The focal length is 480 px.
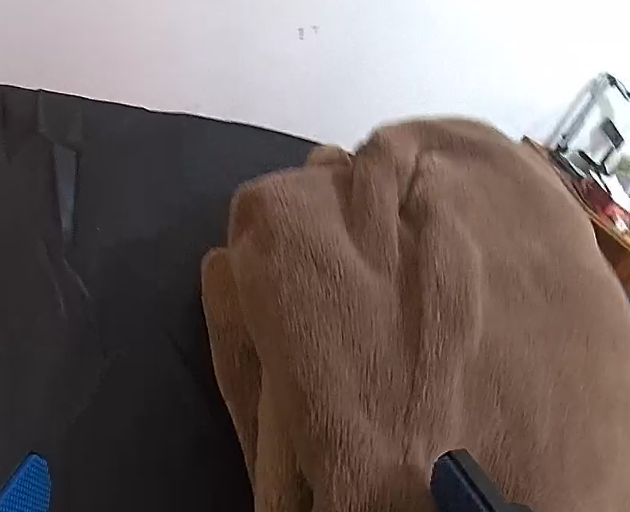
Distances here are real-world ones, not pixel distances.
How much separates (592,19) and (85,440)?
69.95 inches

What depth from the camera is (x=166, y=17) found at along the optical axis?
1297 millimetres

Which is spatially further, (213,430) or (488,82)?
(488,82)

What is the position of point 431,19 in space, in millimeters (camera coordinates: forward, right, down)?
(1341, 380, -727)

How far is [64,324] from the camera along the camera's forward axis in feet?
0.684

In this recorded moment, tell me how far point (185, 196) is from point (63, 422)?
17.7cm

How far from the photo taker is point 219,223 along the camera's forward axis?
309mm

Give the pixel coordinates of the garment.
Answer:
(426,358)

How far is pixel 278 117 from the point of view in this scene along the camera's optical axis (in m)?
1.531

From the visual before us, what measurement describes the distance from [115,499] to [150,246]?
0.148 meters

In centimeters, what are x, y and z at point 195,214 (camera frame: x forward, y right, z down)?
(30.4, -7.6, -2.7)

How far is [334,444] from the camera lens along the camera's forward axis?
4.32 inches

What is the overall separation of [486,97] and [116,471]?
161.3 cm

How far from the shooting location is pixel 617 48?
1351 millimetres

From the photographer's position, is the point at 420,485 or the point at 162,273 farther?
the point at 162,273

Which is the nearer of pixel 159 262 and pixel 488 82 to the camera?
pixel 159 262

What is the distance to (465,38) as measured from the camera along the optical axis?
1.379 m

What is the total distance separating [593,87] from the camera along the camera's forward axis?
4.762 feet
